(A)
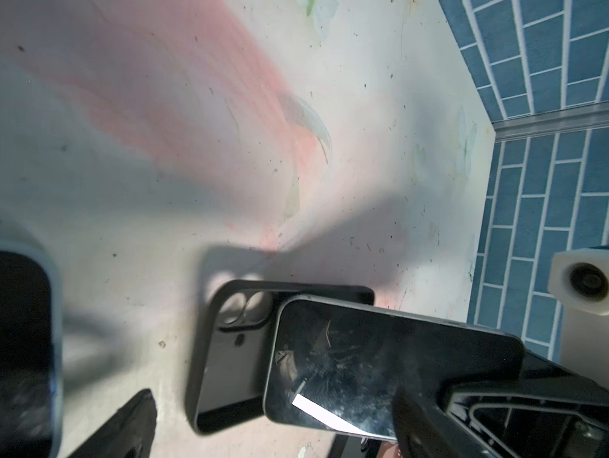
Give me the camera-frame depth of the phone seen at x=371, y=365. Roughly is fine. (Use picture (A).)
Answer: 144 mm
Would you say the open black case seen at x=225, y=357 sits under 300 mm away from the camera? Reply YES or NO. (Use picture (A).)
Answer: YES
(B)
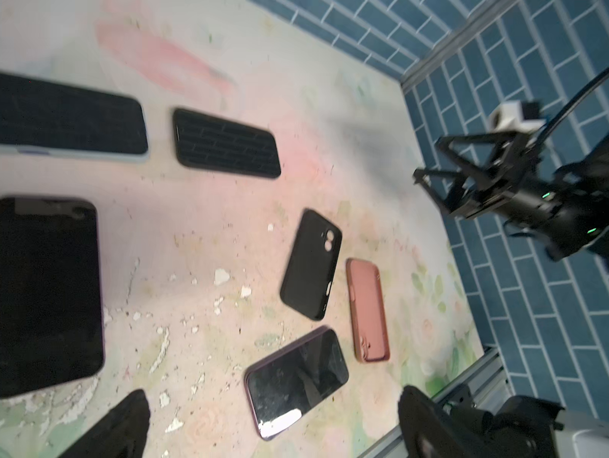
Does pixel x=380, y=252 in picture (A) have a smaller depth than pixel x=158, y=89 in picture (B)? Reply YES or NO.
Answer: YES
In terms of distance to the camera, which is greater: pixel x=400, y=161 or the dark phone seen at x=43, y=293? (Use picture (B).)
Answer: pixel x=400, y=161
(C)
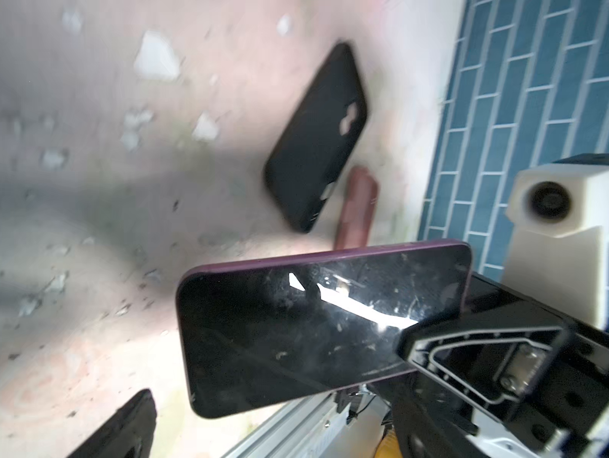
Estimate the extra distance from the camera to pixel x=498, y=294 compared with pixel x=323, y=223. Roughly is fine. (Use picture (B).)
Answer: 270 mm
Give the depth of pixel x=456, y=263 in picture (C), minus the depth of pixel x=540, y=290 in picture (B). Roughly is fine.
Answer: -517 mm
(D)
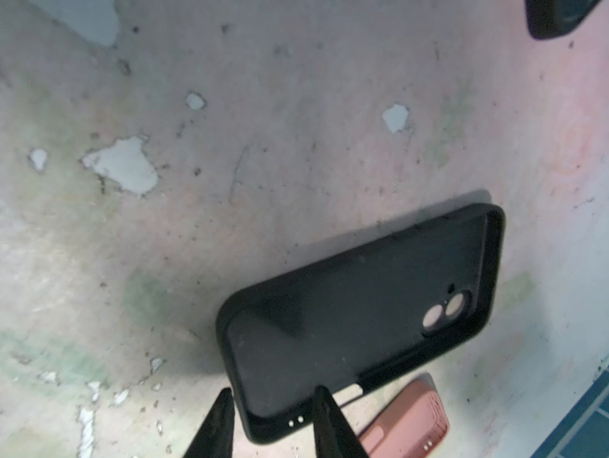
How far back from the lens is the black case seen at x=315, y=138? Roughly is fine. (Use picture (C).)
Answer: 235 mm
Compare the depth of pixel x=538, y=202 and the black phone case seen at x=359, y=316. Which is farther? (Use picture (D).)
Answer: pixel x=538, y=202
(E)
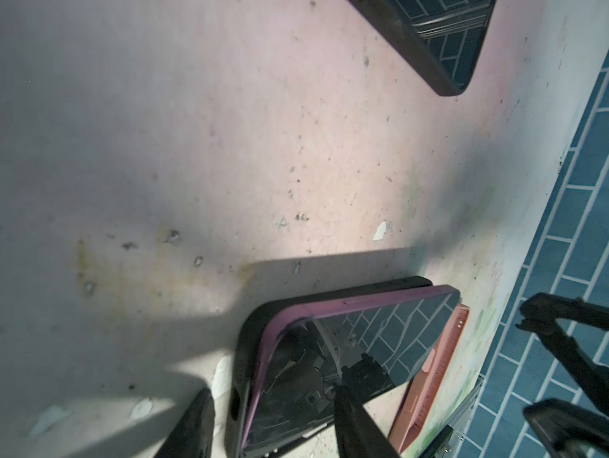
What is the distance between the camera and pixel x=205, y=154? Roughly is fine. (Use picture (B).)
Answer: 316 mm
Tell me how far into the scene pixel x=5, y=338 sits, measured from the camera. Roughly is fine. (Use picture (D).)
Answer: 61 mm
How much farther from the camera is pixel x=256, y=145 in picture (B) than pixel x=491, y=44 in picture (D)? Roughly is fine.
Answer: 250 mm
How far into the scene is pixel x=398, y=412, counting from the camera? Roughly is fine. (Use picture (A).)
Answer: 88 mm
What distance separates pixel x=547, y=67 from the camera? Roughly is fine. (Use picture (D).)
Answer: 146 mm
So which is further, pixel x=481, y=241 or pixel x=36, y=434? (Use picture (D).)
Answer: pixel x=481, y=241
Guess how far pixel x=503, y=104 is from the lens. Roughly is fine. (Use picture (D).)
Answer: 139 mm
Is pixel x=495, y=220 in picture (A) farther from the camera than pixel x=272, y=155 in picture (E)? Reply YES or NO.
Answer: YES
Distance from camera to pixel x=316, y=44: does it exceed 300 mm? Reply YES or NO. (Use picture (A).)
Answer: NO
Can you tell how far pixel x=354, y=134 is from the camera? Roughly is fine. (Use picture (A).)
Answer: 208 mm
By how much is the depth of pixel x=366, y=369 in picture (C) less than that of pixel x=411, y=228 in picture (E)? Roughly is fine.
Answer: 51 mm
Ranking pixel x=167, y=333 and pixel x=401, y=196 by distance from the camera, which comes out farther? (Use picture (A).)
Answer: pixel x=401, y=196
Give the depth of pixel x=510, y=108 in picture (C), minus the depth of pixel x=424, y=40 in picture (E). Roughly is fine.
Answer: 511 mm
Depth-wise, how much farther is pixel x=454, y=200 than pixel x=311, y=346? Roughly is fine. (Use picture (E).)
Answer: 107 mm
